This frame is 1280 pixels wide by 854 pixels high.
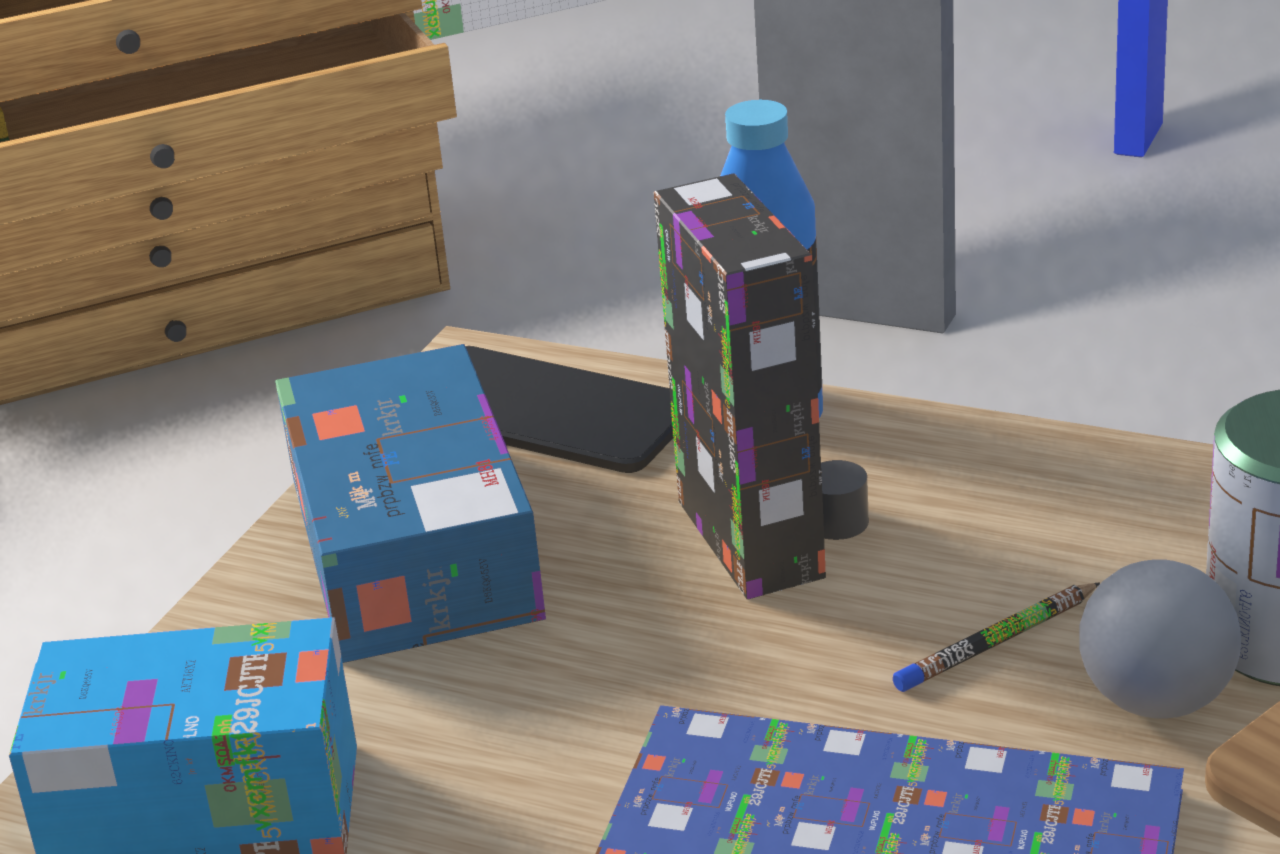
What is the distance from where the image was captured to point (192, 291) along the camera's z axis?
3008 mm

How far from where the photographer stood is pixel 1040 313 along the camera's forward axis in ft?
9.810

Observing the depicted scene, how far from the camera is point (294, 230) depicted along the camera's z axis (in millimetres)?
3022

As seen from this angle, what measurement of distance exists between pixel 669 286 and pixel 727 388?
73mm

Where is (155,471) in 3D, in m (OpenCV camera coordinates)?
(-0.571, 0.052, 2.832)

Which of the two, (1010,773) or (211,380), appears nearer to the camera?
(1010,773)

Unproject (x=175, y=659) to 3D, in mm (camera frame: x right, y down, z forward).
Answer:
(-191, 96, 990)

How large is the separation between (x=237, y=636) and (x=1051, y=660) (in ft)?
1.161

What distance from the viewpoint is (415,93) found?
2795mm

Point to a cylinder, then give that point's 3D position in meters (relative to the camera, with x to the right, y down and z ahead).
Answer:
(844,499), at (0.097, 0.034, 1.138)

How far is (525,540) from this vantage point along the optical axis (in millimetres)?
1087

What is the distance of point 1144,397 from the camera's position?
280.4cm

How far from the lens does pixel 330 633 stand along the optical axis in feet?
3.271

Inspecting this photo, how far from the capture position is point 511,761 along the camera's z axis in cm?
102.8

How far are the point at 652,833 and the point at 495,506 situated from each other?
190 mm

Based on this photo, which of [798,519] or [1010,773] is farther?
[798,519]

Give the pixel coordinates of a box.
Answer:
(410,503)

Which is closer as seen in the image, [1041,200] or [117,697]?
[117,697]

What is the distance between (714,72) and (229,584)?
103.79 inches
